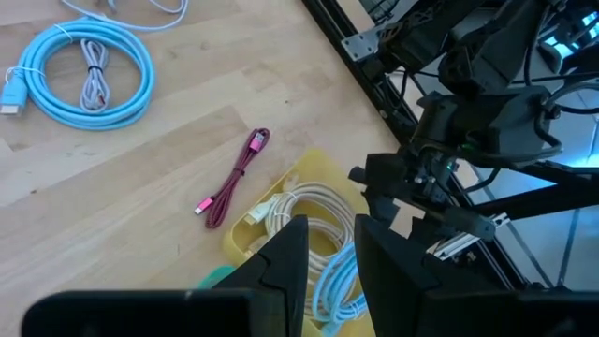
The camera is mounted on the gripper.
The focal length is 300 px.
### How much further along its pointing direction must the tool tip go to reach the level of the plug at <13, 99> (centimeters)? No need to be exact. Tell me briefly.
That'd be 22 centimeters.

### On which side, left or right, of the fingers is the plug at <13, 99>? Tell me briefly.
Hmm, left.

